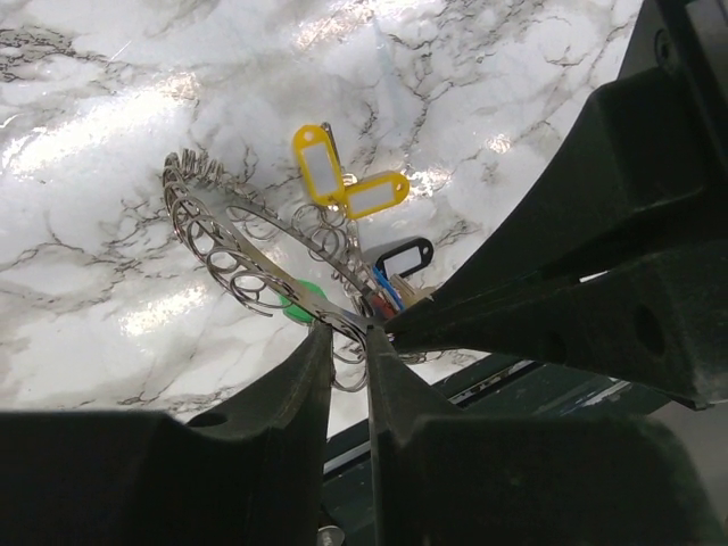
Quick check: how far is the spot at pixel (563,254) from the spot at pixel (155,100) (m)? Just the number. 0.233
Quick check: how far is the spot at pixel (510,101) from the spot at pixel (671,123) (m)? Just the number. 0.259
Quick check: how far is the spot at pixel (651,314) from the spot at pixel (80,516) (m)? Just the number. 0.073
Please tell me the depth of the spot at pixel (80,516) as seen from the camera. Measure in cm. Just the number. 2.9
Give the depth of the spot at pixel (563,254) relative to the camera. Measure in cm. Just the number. 8.9
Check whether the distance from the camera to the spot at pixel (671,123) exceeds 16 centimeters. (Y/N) N.
